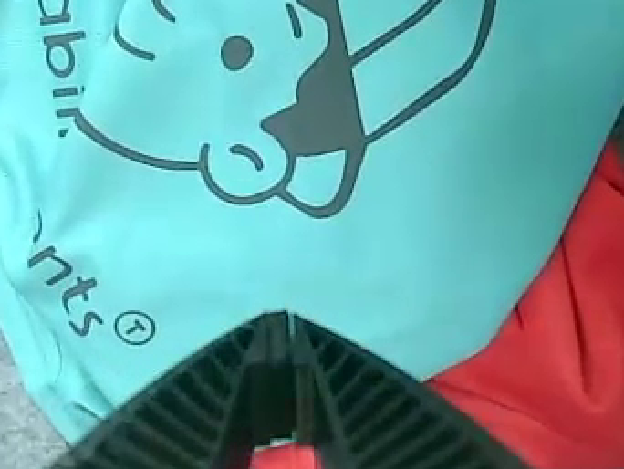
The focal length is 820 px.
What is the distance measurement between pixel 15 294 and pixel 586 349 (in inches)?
7.07

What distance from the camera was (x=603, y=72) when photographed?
0.214m

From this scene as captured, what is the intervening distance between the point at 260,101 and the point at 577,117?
0.278ft

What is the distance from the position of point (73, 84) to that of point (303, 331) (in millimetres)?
143

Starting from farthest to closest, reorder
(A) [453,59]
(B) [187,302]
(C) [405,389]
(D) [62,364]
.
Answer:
(D) [62,364]
(B) [187,302]
(A) [453,59]
(C) [405,389]

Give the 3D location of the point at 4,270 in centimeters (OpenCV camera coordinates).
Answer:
(-9.2, 1.1, 25.2)

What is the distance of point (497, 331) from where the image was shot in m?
0.221

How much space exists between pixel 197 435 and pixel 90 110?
0.149m

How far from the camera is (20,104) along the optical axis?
247 mm

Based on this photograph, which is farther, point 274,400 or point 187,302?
point 187,302

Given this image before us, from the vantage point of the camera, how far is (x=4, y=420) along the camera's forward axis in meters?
0.283

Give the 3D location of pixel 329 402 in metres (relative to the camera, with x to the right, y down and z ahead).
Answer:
(0.002, 0.022, 0.109)

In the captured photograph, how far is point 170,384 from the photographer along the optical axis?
113 millimetres

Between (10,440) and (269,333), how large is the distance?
19.0 centimetres

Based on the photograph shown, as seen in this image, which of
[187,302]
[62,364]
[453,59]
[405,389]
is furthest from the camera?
[62,364]

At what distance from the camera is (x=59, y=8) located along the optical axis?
241 millimetres

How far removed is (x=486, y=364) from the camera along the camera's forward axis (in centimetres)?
23.4

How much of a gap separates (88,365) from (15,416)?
50 millimetres

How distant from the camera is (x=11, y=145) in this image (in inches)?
9.75

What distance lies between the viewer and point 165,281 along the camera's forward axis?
23.5cm

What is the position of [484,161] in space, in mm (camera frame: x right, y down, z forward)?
(45, -19, 212)

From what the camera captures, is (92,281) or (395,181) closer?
(395,181)
